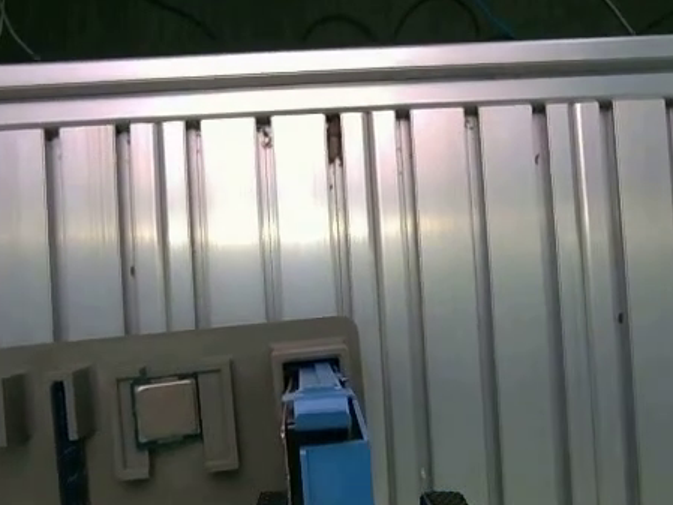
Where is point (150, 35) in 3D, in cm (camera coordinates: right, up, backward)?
(-36.8, 42.9, -118.8)

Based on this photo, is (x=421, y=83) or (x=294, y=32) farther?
(x=294, y=32)

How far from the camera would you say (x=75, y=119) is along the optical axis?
1.107 ft

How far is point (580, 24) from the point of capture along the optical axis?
4.119 feet

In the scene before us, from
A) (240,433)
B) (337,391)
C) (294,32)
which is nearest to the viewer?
(337,391)

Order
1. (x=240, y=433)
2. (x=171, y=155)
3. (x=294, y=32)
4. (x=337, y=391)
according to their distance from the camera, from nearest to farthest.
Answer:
1. (x=337, y=391)
2. (x=240, y=433)
3. (x=171, y=155)
4. (x=294, y=32)

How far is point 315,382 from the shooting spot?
0.759ft

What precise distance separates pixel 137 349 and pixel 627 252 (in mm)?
285

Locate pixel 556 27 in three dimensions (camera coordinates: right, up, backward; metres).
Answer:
(0.449, 0.458, -1.250)

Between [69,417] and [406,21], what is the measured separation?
43.87 inches

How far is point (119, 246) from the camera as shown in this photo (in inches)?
13.12

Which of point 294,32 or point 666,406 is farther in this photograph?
point 294,32

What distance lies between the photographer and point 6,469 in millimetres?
309

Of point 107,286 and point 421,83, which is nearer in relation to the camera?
point 107,286

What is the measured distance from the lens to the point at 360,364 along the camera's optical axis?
330 millimetres

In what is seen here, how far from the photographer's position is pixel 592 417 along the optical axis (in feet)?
1.119

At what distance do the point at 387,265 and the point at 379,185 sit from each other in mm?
47

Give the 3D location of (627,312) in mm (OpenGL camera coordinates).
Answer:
(169, -35, -348)

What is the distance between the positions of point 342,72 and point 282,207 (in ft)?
0.279

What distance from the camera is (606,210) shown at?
0.354 meters

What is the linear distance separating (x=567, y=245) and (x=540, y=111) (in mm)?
81

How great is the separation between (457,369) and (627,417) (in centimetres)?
10.4

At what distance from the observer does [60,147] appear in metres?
0.337
